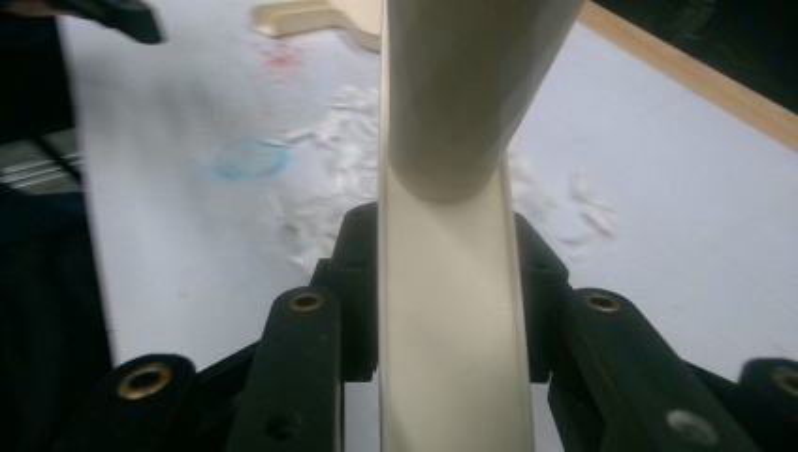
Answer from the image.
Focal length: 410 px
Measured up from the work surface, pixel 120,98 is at 0.0 cm.
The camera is 20.8 cm above the work surface.
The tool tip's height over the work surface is 11.6 cm.
